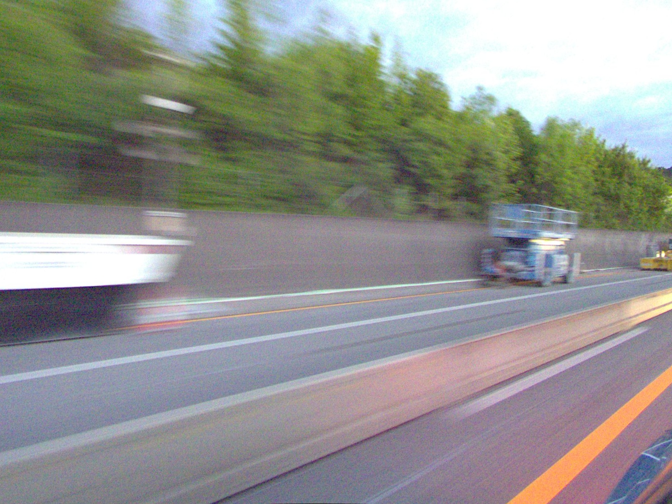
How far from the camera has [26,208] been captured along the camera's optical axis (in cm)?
772

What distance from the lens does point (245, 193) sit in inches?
516

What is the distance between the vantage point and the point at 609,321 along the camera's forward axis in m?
7.33

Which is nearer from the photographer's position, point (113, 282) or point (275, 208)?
point (113, 282)

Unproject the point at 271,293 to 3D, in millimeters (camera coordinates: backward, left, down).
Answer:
(-11092, 1719, 1061)

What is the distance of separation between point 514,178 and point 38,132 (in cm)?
2764

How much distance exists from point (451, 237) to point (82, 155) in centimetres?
1348

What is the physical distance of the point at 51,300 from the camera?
19.9ft

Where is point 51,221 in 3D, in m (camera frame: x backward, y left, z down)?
(-8.00, 5.60, -0.58)

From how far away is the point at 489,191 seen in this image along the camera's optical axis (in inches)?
903

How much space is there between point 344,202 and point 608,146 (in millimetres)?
44590

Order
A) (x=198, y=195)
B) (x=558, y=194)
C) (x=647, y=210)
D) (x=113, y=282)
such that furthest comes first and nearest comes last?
(x=647, y=210) > (x=558, y=194) > (x=198, y=195) > (x=113, y=282)

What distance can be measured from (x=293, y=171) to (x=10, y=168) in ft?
28.1

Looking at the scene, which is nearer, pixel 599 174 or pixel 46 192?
pixel 46 192

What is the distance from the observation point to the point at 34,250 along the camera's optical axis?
589 centimetres

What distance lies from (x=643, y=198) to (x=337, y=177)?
45681 mm

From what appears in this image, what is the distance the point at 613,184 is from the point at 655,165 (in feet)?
50.4

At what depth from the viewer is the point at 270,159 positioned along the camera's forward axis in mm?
14603

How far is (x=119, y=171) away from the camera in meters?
11.1

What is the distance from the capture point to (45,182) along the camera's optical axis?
964 cm

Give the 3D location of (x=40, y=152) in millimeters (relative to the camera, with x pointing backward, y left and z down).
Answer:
(-10355, 7550, -2458)

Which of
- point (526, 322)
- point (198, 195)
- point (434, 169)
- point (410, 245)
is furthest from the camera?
point (434, 169)

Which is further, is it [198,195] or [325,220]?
[325,220]
